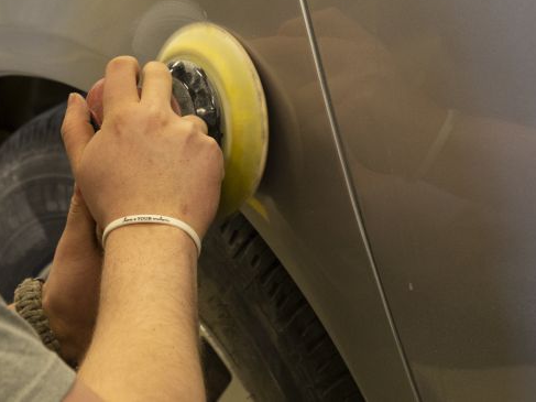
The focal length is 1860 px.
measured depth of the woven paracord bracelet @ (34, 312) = 1.43 m
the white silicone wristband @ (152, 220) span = 0.06 m
